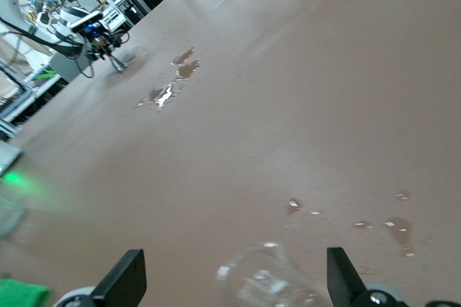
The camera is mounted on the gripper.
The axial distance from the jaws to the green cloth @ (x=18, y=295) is 0.211 metres.
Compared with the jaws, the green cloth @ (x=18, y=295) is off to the left.
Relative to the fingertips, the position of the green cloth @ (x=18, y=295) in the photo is lower.
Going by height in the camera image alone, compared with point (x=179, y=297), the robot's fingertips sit higher.
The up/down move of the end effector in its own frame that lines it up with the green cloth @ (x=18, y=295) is 0.164 metres down.
